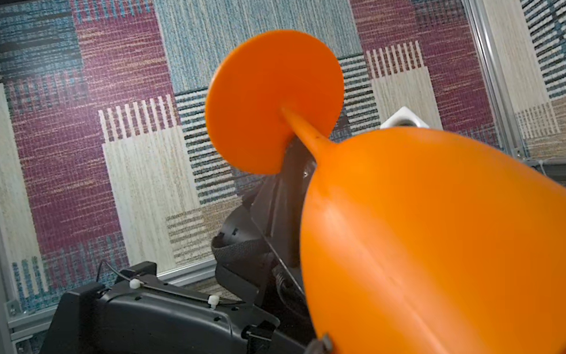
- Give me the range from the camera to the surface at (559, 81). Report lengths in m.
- 0.621 m
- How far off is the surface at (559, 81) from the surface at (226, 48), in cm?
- 66.6 cm
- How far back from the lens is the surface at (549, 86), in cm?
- 65.1 cm
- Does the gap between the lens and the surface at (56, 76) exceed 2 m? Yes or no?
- no
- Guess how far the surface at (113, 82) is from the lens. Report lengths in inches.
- 32.9 in
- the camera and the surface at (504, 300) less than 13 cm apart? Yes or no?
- yes
